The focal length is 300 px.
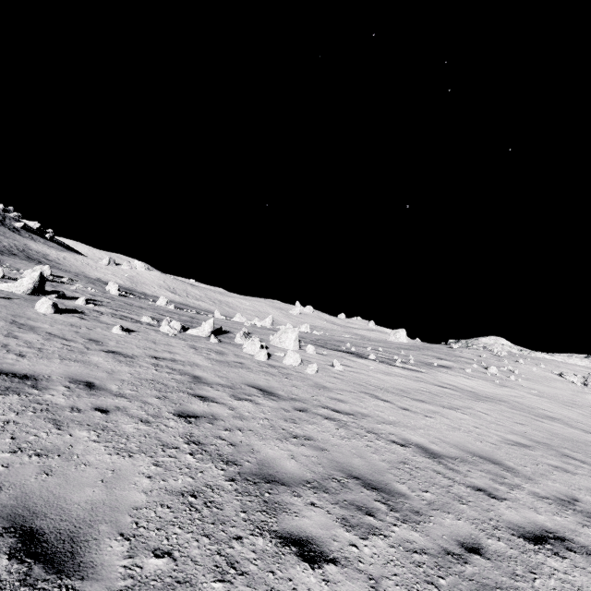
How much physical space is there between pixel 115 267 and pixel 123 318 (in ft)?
236

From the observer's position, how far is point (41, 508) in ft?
9.41

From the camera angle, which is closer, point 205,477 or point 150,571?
point 150,571

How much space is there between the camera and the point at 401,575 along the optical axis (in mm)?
3109

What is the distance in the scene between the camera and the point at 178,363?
8.99m

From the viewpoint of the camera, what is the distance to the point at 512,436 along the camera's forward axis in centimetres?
941

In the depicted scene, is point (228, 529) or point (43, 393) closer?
point (228, 529)

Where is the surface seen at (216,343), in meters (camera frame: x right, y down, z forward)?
(-3.53, 2.17, 13.20)

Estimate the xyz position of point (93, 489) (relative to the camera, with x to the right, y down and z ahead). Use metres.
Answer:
(-2.23, 2.15, 3.26)

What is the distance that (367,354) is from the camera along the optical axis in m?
20.1

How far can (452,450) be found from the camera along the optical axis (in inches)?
278

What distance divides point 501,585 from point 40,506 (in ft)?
16.3

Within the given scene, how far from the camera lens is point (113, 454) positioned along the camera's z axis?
3.94 metres

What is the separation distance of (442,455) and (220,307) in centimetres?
6973

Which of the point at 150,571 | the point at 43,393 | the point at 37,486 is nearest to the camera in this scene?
the point at 150,571

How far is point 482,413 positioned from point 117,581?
12.8 metres

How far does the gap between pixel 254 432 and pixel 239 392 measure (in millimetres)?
2091

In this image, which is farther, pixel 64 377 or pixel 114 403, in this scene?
pixel 64 377

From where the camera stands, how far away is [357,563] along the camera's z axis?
3.13 m

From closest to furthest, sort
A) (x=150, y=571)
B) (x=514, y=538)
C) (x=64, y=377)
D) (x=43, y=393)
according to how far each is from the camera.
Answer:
(x=150, y=571), (x=514, y=538), (x=43, y=393), (x=64, y=377)

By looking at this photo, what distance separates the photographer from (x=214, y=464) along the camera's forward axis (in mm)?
4281

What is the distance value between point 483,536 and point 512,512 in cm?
130

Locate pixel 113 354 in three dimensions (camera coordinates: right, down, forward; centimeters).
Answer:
(-519, 167, 841)
